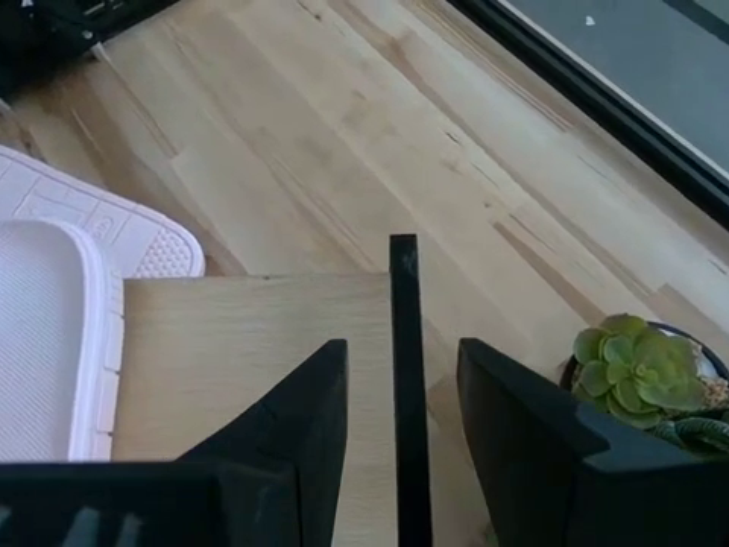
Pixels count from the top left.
<question>from the fingertips, is the black frame bar seen at [406, 365] under 3 centimeters away</question>
<answer>no</answer>
